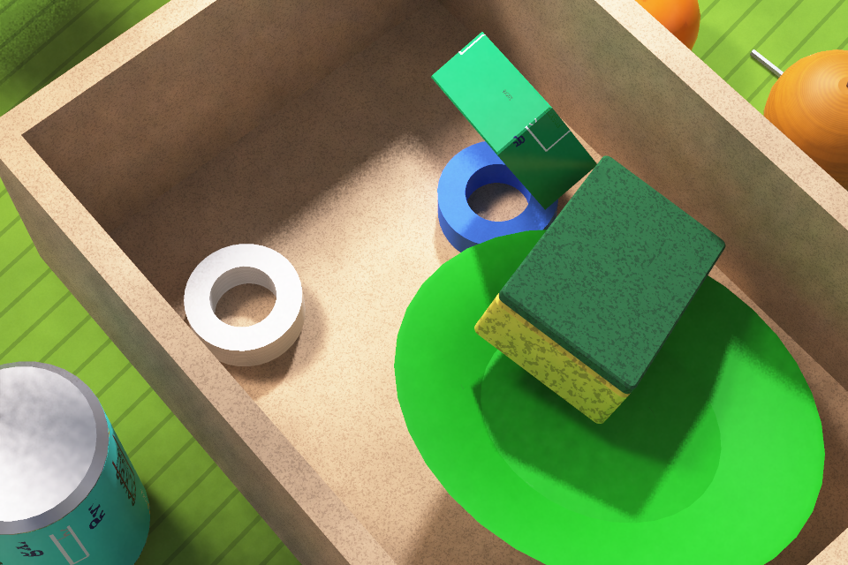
The object referred to as the box near (x=514, y=120) is roughly 8.0 centimetres long.
A grasp on the box near (x=514, y=120) requires a jaw opening of about 3.1 centimetres.
The width of the sponge near (x=601, y=290) is 6.7 centimetres.
